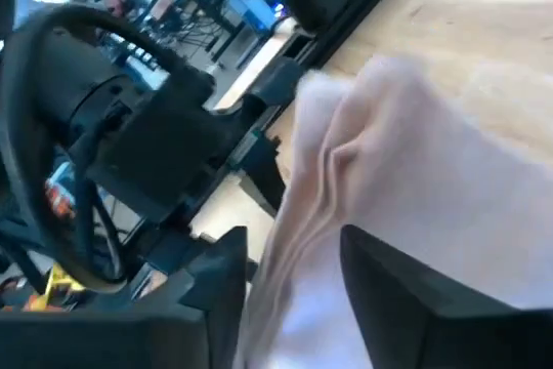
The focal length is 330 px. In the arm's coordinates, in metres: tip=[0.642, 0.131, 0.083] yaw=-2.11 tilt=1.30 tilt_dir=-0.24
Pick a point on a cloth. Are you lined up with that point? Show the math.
Cloth: at (401, 173)
Going straight down, the gripper lands at: (416, 313)
Offset right in the image ≈ 0.022 m (as if seen from straight overhead; perspective puts the point's pixel left of the landing spot)
Offset up in the image ≈ 0.065 m
Image right, in the arm's axes = (cos(yaw), sin(yaw)) = (cos(-2.11), sin(-2.11)) = (-0.513, -0.858)
Image up, in the arm's axes = (-sin(yaw), cos(yaw)) = (0.858, -0.513)
Move = offset right * image right + offset up * image up = 0.022 * (-0.513, -0.858) + 0.065 * (0.858, -0.513) = (0.044, -0.052) m
Goal = tip + move = (0.642, 0.131) + (0.044, -0.052) = (0.686, 0.079) m
Distance to move = sqrt(0.044^2 + (-0.052)^2) = 0.068 m
Lined up (within 0.02 m)? 0.068 >= 0.02, so no
